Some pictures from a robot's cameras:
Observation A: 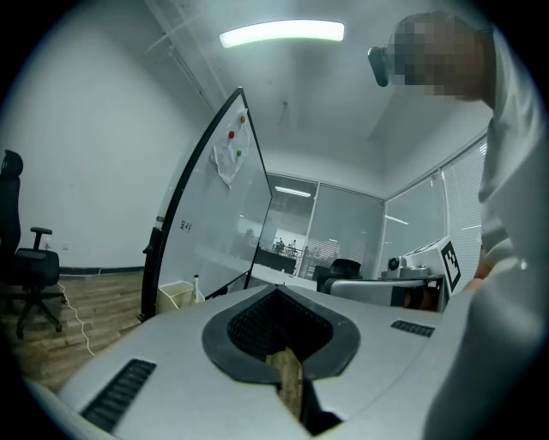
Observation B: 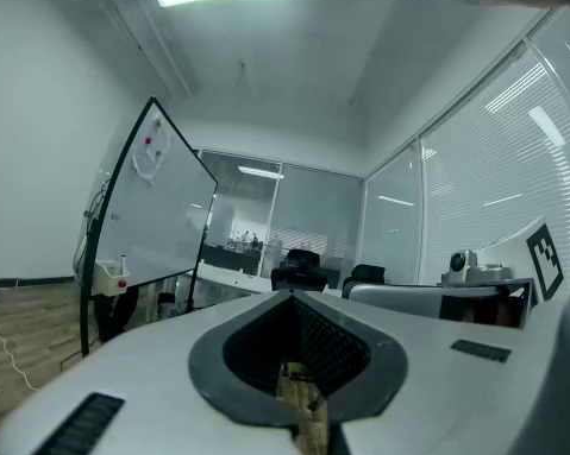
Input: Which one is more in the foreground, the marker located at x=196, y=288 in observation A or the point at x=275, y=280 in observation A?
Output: The marker located at x=196, y=288 in observation A.
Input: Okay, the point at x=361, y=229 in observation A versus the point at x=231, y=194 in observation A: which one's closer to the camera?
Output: The point at x=231, y=194 in observation A.
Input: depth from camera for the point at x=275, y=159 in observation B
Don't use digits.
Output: Two hundred forty-four centimetres.
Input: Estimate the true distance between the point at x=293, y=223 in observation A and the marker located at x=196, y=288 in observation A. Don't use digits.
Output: One hundred eighty-four centimetres.
